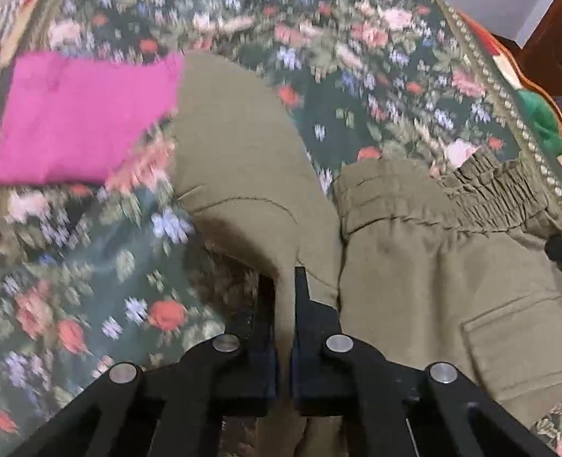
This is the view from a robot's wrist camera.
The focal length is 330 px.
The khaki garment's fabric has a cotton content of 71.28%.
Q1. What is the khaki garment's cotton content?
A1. 71.28%

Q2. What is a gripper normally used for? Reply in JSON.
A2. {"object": "gripper", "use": "grasping and holding things"}

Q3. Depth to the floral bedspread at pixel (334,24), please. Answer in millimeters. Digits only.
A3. 394

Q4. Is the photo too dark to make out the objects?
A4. No, it's lit well enough.

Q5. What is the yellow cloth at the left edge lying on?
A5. It's pink, not yellow; it lies on floral fabric.

